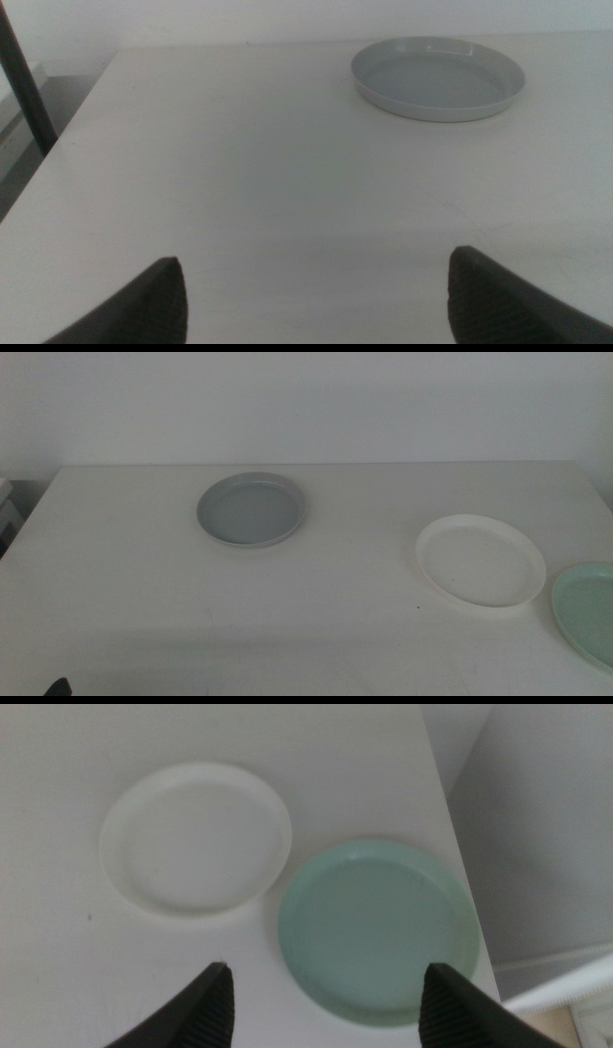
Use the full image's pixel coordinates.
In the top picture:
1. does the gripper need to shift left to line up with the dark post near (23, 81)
Yes
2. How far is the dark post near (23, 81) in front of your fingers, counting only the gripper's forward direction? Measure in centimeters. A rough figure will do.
27 cm
